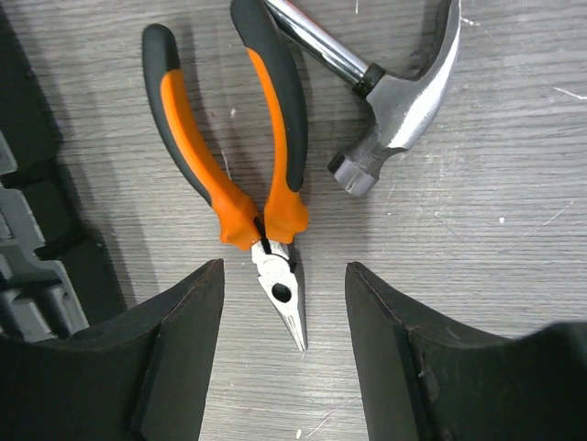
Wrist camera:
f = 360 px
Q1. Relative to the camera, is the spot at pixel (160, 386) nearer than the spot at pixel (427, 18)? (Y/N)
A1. Y

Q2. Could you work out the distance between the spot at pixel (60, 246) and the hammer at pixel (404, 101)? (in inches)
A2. 6.3 in

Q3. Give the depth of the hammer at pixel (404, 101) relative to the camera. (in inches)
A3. 5.0 in

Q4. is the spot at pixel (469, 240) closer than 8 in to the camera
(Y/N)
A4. Y

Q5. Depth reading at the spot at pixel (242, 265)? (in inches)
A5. 7.2 in

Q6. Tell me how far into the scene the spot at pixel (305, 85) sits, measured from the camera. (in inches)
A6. 5.7 in

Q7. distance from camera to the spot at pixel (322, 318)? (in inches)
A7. 7.4 in

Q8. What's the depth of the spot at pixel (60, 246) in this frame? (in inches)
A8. 6.4 in

